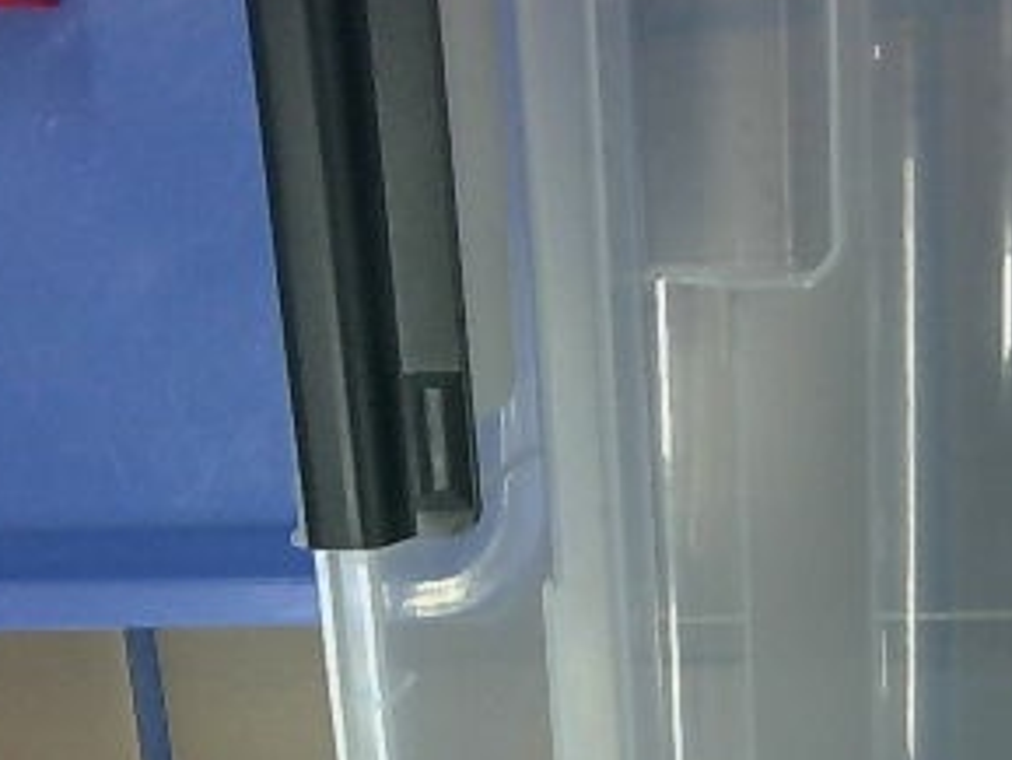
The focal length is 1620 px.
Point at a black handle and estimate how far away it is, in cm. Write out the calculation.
Position in the image: (355, 124)
Endpoints: (264, 145), (445, 128)
Span in pixels = sqrt((445 - 264)^2 + (145 - 128)^2) = 182 px
Actual span: about 3.0 cm
Distance = focal length * actual span / span in pixels = 1620 * 3.0 / 182 = 26.7 cm
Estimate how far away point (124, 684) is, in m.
0.481
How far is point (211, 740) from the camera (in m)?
0.483
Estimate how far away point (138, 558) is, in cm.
45.7
